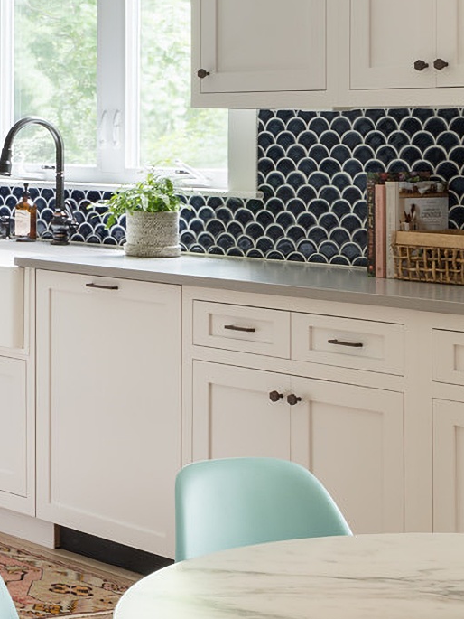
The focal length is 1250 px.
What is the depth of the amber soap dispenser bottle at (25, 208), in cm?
463.7
